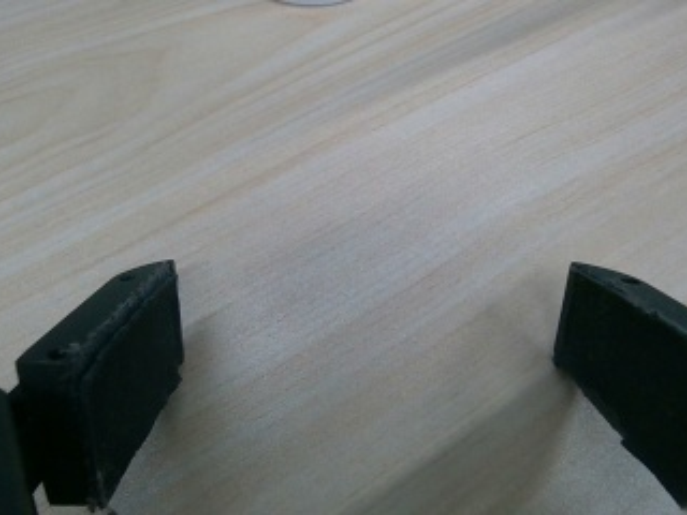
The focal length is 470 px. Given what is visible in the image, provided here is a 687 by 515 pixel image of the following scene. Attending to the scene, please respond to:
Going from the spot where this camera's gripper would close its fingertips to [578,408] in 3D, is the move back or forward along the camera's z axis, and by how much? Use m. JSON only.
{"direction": "back", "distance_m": 0.019}

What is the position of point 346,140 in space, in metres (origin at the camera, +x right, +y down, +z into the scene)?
(0.001, -0.036, 0.142)

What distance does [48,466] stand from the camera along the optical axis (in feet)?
0.20

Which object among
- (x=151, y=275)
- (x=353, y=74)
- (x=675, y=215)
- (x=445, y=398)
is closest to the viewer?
(x=151, y=275)

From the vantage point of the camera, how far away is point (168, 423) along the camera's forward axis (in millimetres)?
100

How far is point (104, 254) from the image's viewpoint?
4.89 inches

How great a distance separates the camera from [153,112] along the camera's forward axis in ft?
0.47

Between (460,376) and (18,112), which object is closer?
(460,376)

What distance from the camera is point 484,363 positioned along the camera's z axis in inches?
4.49

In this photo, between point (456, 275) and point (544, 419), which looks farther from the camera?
point (456, 275)

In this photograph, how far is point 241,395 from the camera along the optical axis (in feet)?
0.36

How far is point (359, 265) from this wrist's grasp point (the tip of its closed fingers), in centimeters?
1.2

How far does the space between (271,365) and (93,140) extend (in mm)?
90

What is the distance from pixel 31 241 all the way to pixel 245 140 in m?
0.07

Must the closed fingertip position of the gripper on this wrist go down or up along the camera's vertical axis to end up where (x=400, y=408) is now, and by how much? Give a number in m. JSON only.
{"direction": "down", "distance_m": 0.028}

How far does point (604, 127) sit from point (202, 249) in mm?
127

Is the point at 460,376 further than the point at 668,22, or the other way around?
the point at 668,22

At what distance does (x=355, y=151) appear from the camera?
0.14 metres

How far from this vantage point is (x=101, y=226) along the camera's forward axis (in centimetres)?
12.8

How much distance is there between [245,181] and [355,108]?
43mm

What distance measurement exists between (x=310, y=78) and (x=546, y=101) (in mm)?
76

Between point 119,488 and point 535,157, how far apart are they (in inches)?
5.32

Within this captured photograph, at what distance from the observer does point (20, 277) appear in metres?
0.12

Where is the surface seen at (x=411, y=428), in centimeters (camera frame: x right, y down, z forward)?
(1.5, 3.9, 10.7)

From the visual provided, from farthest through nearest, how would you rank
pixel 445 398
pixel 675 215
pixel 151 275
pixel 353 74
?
pixel 353 74 → pixel 675 215 → pixel 445 398 → pixel 151 275

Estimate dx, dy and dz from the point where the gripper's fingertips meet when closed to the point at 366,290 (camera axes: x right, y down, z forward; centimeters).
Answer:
(0.0, 0.1, 0.7)

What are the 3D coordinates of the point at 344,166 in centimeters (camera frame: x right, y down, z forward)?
(0.0, -2.7, 13.8)
